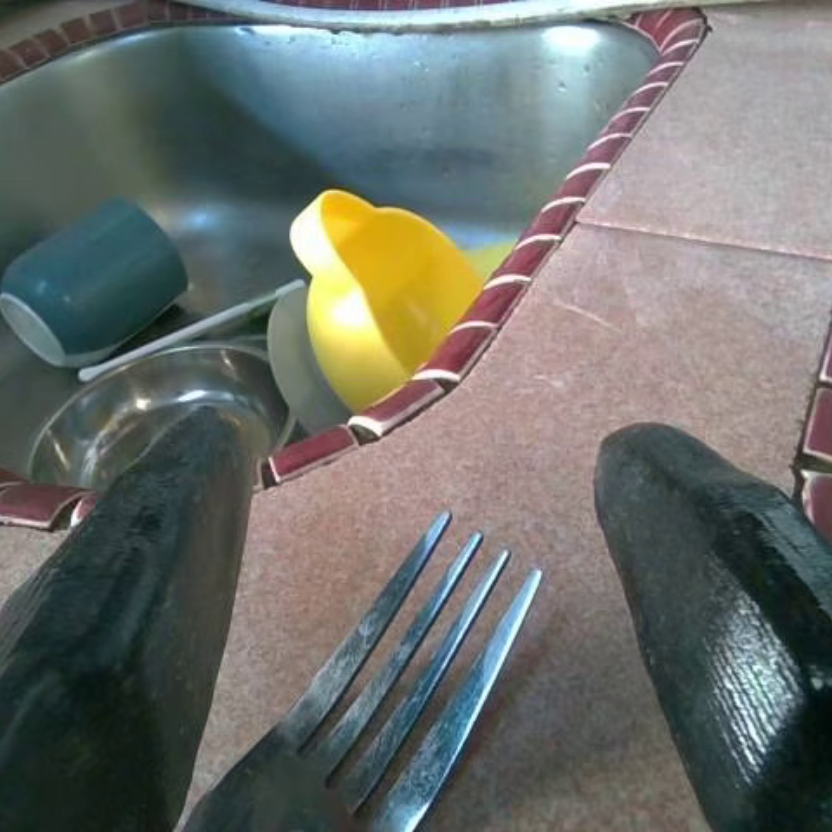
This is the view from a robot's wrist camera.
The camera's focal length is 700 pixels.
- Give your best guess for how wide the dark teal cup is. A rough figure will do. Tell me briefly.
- 8 centimetres or so.
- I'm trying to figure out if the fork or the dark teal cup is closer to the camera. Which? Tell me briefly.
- The fork, it seems.
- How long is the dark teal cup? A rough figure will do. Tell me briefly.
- Looks like 11 centimetres.
